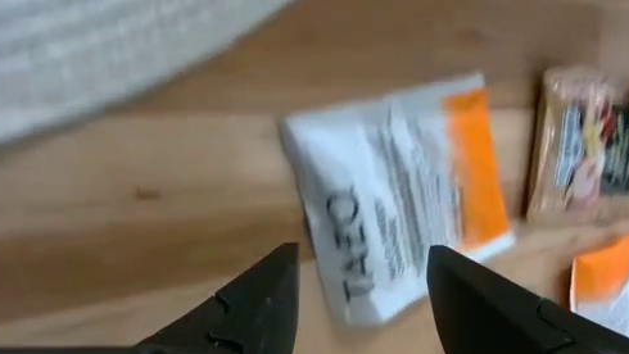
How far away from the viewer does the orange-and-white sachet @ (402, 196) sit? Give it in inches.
5.4
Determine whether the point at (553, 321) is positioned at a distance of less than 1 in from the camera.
No.
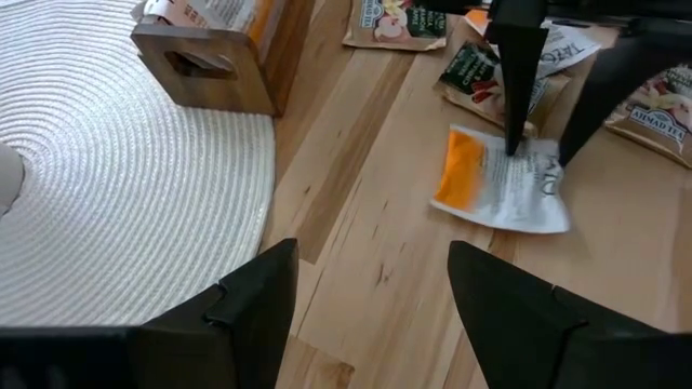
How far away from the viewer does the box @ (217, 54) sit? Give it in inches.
7.8
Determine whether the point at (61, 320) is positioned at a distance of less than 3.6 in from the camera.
No.
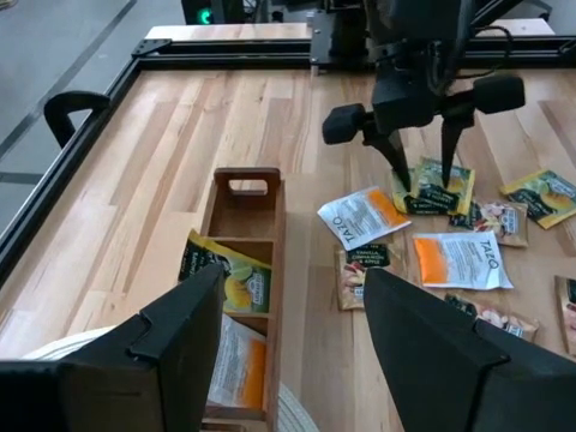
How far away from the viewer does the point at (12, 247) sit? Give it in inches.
16.1
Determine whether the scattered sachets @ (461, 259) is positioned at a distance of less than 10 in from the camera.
No.
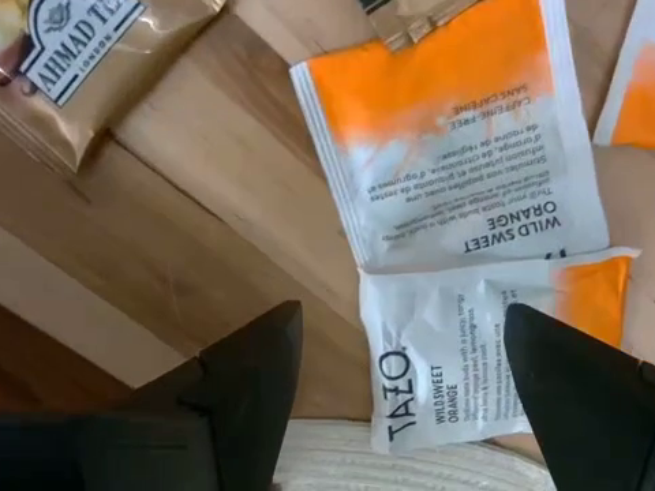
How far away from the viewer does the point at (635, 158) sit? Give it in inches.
4.4
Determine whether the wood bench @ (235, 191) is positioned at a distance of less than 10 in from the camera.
Yes.
